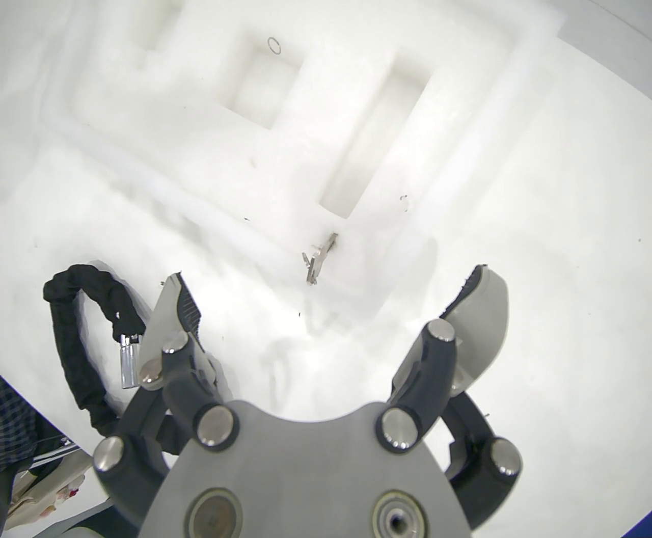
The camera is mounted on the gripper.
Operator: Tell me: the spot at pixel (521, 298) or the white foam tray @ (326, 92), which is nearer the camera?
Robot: The white foam tray @ (326, 92) sits closer.
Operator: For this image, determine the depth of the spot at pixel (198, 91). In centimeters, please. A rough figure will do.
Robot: Around 16 cm.
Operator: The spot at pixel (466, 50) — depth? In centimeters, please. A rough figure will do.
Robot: It's roughly 13 cm from the lens.
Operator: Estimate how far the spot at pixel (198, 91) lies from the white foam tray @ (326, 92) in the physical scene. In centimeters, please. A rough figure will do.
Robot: Roughly 9 cm in a straight line.
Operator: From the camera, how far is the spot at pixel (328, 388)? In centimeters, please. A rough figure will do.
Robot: Looks like 21 cm.
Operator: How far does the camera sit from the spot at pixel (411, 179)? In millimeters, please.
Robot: About 143 mm from the camera.
